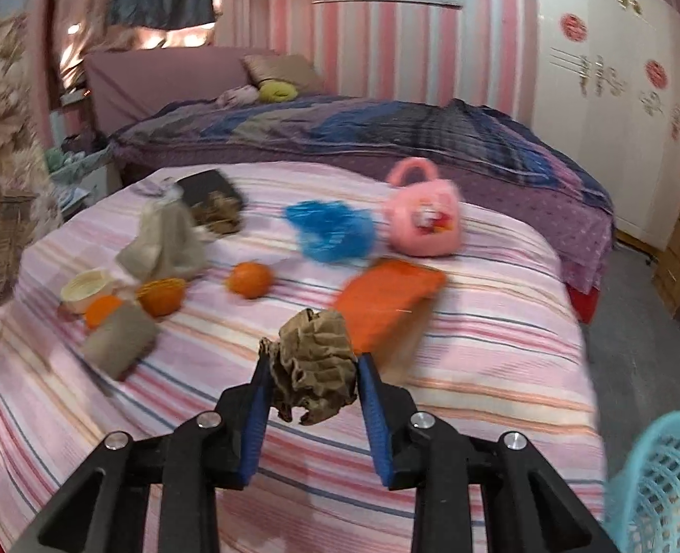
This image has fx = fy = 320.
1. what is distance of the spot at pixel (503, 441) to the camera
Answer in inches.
2.6 in
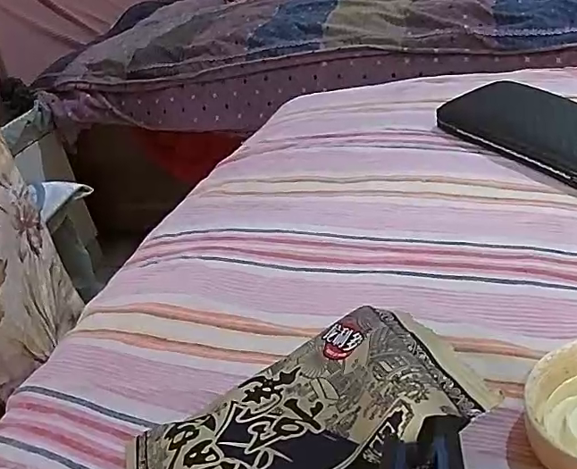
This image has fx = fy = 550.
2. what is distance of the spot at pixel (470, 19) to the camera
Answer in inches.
33.6 in
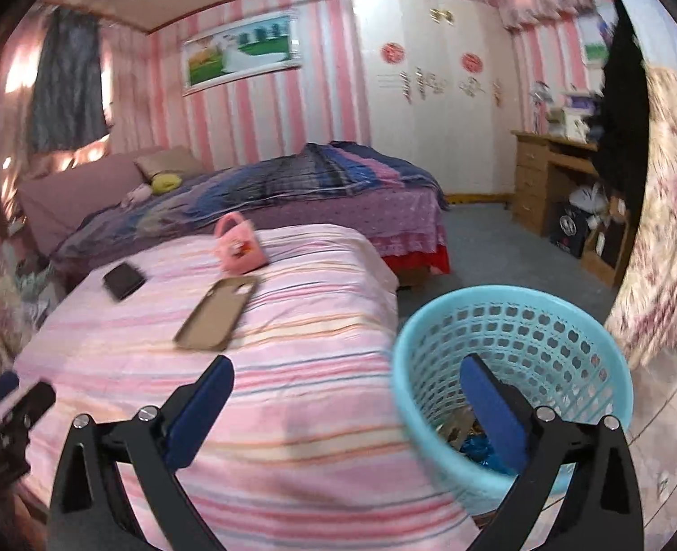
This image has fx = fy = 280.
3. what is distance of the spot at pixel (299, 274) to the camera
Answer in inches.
15.0 in
